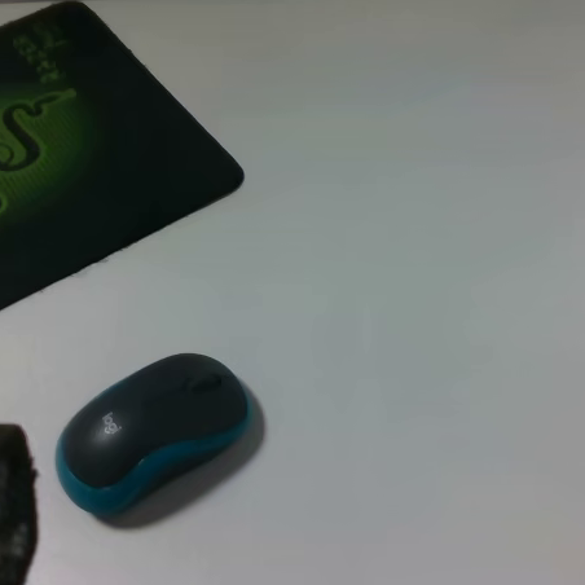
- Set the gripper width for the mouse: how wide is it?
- roughly 2.2 in
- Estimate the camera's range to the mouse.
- roughly 14.6 in
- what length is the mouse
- roughly 3.8 in
